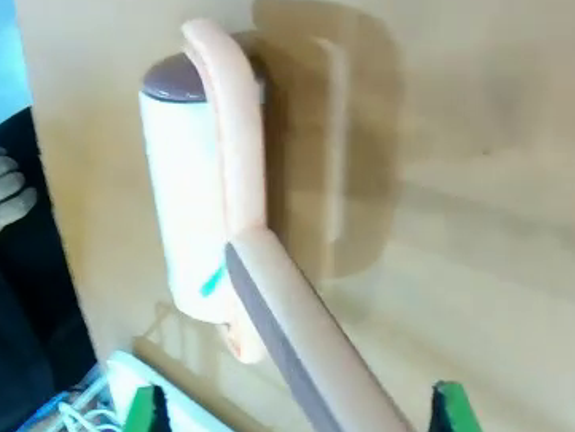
Input: Check which of pixel column 328, row 260 and pixel column 483, row 322 is farther from the camera.
Output: Pixel column 328, row 260.
Input: closer to camera: pixel column 491, row 166 or pixel column 190, row 145?
Output: Pixel column 491, row 166.
Input: How far is pixel column 507, row 150 away from pixel column 328, row 260?
Output: Approximately 4 inches.
Input: Which is further into the scene, pixel column 507, row 150 or pixel column 469, row 351?
Output: Pixel column 469, row 351.
Input: What's the camera's distance to pixel column 449, row 386?
Output: Approximately 6 inches.
